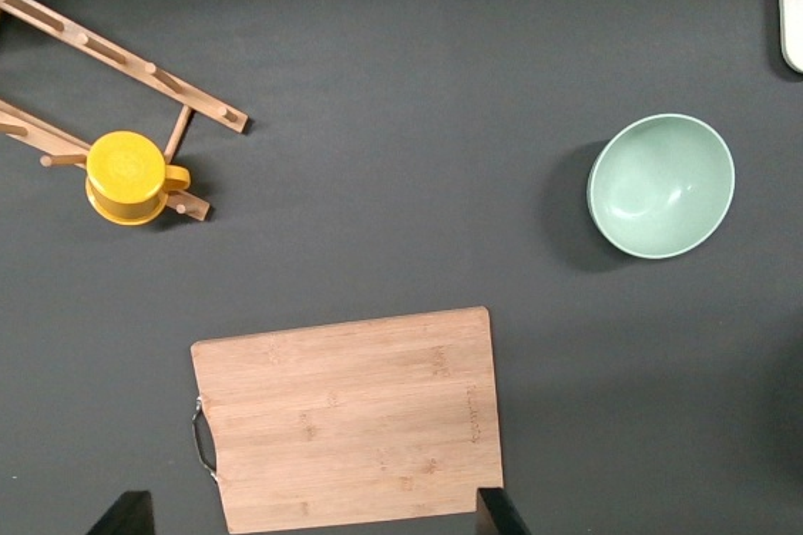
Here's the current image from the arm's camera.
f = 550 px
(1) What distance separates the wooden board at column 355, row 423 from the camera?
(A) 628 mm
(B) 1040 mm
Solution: (A) 628 mm
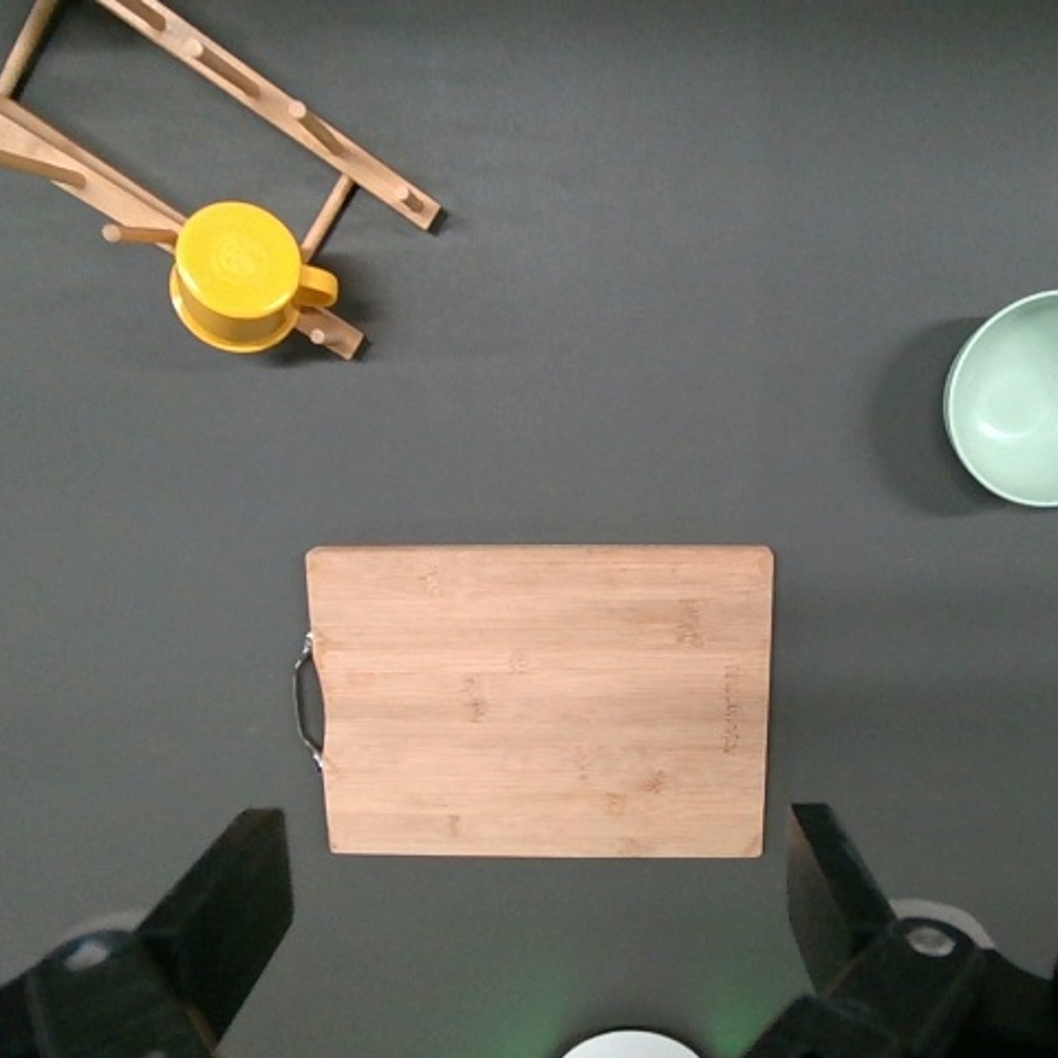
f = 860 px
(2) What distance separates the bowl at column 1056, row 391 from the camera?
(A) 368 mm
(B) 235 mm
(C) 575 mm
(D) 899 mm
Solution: (C) 575 mm
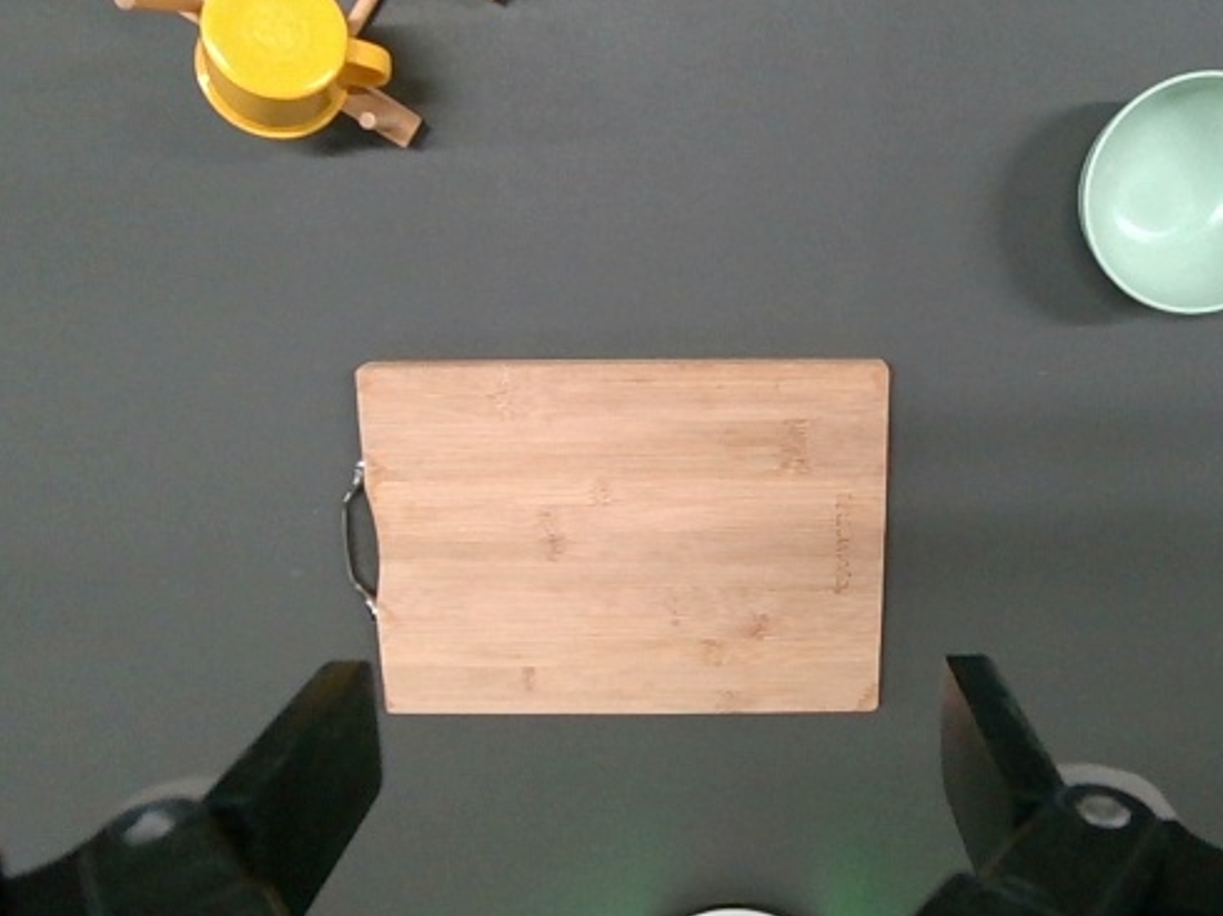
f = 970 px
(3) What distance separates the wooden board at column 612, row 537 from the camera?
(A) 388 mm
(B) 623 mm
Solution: (B) 623 mm
